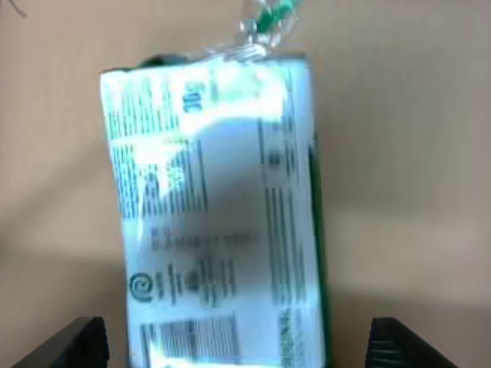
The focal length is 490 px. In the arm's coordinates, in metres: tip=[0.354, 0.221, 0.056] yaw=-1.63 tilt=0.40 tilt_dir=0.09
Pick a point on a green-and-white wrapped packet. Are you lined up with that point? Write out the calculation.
Green-and-white wrapped packet: at (219, 224)
Going straight down, the gripper lands at: (235, 298)
Gap right in the picture ≈ -0.004 m
Gap up in the picture ≈ 0.019 m
Picture right, in the arm's axes = (cos(yaw), sin(yaw)) = (cos(-1.63), sin(-1.63)) = (-0.059, -0.998)
Picture up, in the arm's axes = (-sin(yaw), cos(yaw)) = (0.998, -0.059)
Move = gap right × picture right + gap up × picture up = -0.004 × (-0.059, -0.998) + 0.019 × (0.998, -0.059) = (0.019, 0.003) m
Goal = tip + move = (0.354, 0.221) + (0.019, 0.003) = (0.373, 0.224) m
Length of the move = √(0.019² + 0.003²) = 0.019 m
Lined up (within 0.02 m)? 0.019 < 0.02, so yes
